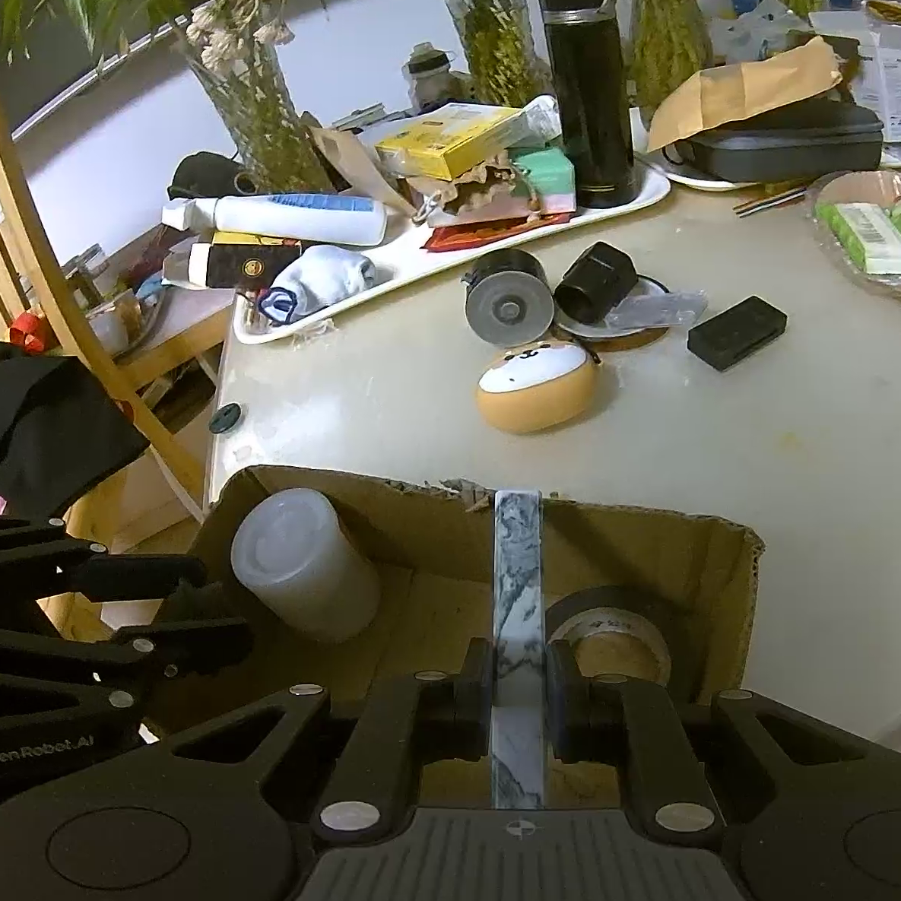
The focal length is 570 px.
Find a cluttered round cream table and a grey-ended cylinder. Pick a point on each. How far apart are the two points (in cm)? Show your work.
Cluttered round cream table: at (870, 476), depth ≈ 26.9 cm
Grey-ended cylinder: at (509, 297), depth ≈ 34.9 cm
Difference in the image plane ≈ 23.1 cm
Depth difference = 34.9 − 26.9 = 8.0 cm
Total distance = √(difference in the image plane² + depth difference²) = √(23.1² + 8.0²) = 24.4 cm
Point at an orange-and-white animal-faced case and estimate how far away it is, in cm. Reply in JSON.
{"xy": [535, 396], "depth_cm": 29.9}
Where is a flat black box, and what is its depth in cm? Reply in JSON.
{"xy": [737, 335], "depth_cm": 32.7}
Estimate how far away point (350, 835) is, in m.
0.050
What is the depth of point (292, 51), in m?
0.712
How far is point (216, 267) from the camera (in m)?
0.445
